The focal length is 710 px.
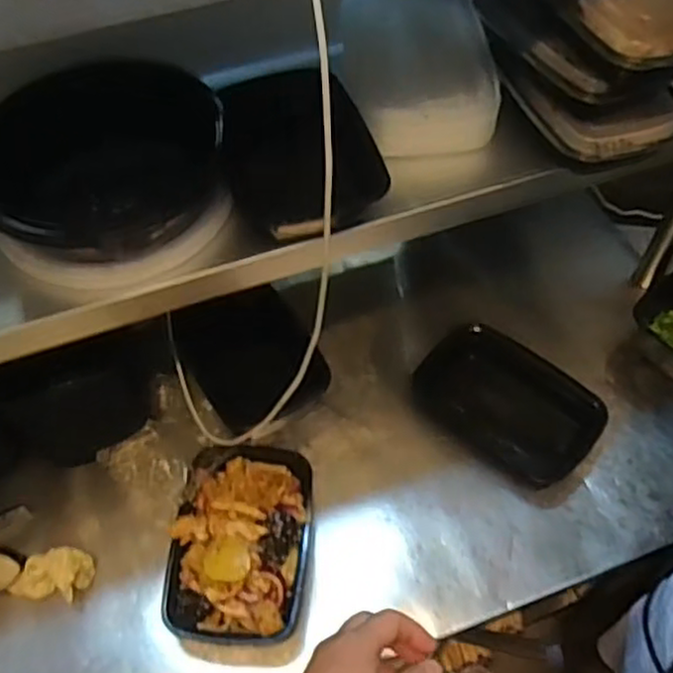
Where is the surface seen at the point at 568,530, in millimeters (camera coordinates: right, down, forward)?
(257, 215, 793)

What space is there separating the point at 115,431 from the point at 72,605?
0.194 meters

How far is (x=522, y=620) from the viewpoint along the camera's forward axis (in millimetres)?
1292

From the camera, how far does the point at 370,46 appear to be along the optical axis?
0.785 meters

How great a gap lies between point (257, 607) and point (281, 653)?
5.7 cm

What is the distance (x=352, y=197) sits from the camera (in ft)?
2.316

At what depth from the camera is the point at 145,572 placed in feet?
2.538

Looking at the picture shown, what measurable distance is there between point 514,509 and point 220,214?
1.533ft

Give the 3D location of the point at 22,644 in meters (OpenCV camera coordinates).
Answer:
(-0.331, 0.324, 0.741)

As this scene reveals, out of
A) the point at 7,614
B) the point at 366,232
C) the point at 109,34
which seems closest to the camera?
the point at 366,232

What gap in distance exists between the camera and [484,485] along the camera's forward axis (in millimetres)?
838

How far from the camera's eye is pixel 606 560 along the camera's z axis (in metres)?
0.789

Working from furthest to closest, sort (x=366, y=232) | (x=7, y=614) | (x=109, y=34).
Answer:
(x=109, y=34)
(x=7, y=614)
(x=366, y=232)

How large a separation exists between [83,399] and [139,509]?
142 millimetres

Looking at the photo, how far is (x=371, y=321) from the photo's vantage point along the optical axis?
0.955 meters

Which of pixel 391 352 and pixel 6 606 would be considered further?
pixel 391 352

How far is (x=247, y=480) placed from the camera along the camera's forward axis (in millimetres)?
803

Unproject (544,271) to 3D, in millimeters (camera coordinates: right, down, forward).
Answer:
(332, -104, 1139)

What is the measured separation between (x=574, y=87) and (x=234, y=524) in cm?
54.9

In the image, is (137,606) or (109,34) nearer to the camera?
(137,606)

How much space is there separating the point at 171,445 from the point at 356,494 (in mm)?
226

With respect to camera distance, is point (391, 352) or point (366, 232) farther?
point (391, 352)

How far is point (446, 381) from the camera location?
91.4 cm
